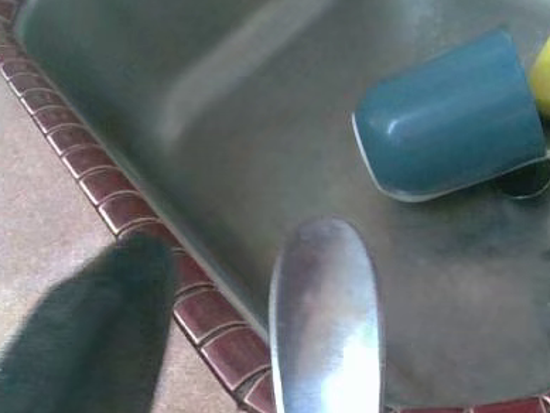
Estimate the extra distance from the camera to the point at (48, 115) compared with the point at (62, 221). Use cm. -> 4.0 cm
Compute the depth of the point at (4, 211) in camera coordinates. Use cm. -> 24.1 cm
how much further back is the point at (61, 119) compared to the point at (21, 286)
Use cm. -> 4.9 cm
Depth estimate for the point at (28, 156), please. Use cm. -> 25.6 cm
Depth reading at the point at (84, 144) in cm? -> 24.7 cm
Give the 3D distance separating the point at (84, 144) and the point at (28, 156). Use cm. -> 2.8 cm
